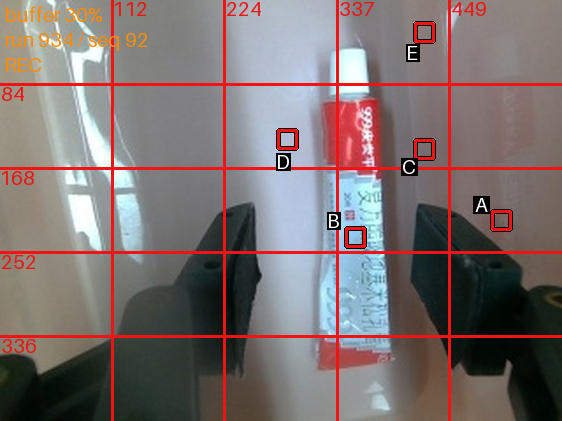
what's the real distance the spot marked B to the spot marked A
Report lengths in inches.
3.0 inches.
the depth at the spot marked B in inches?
5.8 inches.
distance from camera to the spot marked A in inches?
6.6 inches.
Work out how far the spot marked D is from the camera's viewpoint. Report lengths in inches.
6.1 inches.
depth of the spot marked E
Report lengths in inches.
5.9 inches.
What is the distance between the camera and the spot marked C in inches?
6.2 inches.
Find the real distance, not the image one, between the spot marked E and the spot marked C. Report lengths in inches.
1.8 inches.
